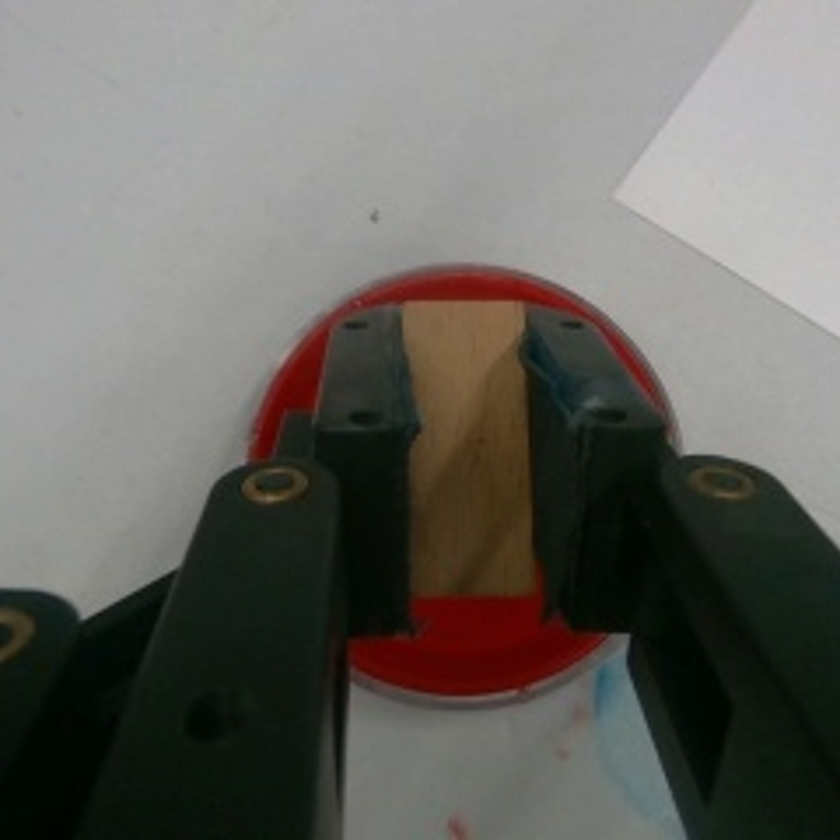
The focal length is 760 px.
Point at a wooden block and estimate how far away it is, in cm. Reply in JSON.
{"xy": [470, 453], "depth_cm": 10.0}
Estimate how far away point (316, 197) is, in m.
0.164
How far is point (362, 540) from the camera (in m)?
0.084
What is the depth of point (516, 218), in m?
0.159
